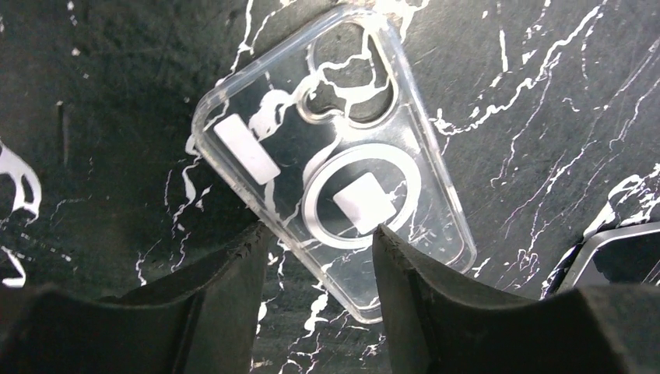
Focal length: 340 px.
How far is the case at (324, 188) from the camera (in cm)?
14.7
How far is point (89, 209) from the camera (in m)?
0.125
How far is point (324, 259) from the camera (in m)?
0.169
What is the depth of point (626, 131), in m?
0.175
